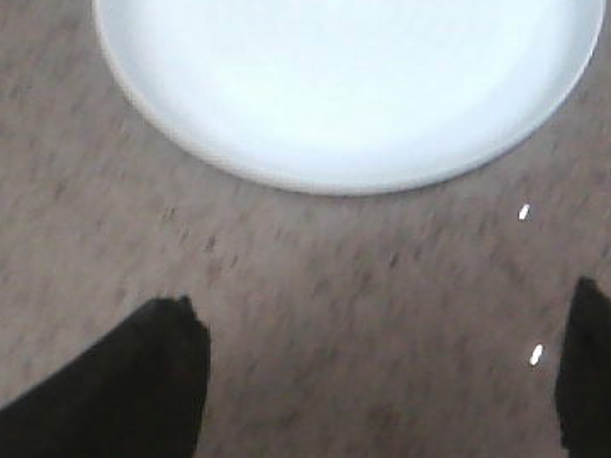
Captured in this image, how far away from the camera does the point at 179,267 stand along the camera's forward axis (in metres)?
0.28

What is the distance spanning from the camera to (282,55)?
30.4cm

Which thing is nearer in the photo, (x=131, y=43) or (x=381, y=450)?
(x=381, y=450)

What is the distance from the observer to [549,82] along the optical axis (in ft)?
0.93

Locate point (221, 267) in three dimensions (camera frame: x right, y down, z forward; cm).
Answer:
(-2.7, 1.2, 27.8)

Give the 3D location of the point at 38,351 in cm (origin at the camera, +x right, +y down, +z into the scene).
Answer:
(-8.3, 3.8, 27.4)

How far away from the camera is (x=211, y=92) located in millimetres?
299

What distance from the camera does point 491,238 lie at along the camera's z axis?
27.3cm

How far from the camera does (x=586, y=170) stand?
10.97 inches

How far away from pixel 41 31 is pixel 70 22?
0.035 ft

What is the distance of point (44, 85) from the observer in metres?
0.31

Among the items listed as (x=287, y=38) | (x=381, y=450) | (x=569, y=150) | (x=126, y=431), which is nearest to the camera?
(x=126, y=431)

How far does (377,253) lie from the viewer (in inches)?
10.82

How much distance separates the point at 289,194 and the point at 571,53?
0.11m

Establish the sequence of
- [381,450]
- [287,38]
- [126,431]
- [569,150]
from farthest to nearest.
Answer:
[287,38], [569,150], [381,450], [126,431]

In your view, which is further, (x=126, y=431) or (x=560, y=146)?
(x=560, y=146)

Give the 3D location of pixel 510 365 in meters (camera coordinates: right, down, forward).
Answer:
(0.064, 0.043, 0.258)

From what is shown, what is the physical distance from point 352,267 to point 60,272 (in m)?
0.10

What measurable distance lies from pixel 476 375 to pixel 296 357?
0.185ft

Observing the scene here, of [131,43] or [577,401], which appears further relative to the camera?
[131,43]

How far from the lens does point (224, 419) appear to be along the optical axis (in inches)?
10.28

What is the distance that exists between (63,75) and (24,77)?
0.046ft

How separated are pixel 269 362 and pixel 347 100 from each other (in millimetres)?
95
